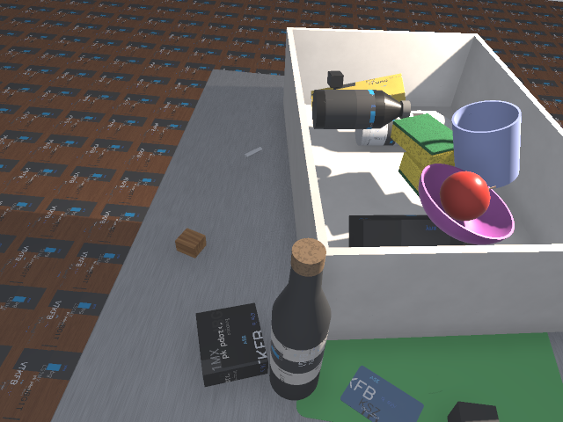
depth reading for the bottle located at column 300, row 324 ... 42.4cm
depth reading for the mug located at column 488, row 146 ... 58.0cm
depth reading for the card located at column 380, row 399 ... 52.8cm
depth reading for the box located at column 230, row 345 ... 54.2cm
